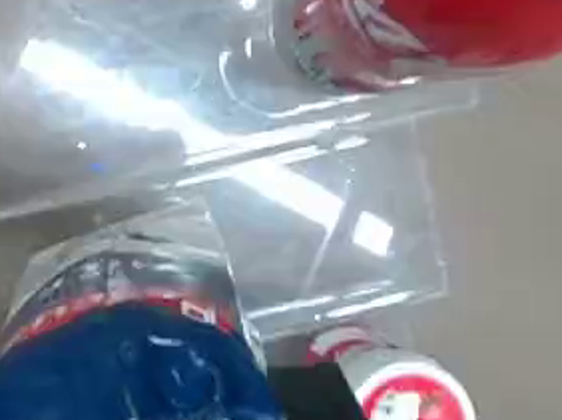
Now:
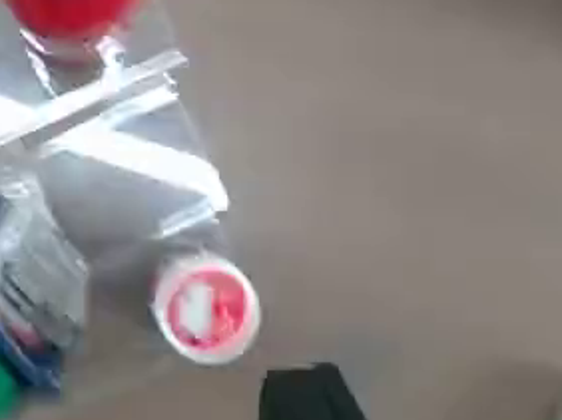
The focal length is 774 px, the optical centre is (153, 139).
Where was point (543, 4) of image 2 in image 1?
out of view
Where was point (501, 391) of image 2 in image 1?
out of view
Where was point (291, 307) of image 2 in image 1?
hidden
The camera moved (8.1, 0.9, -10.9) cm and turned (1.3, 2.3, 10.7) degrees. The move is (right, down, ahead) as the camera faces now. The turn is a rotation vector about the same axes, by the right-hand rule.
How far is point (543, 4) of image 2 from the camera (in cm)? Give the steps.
In image 1: out of view, so can't triangulate
Depth ≈ 55.4 cm
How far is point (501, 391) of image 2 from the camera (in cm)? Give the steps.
In image 1: out of view, so can't triangulate
Depth ≈ 54.4 cm
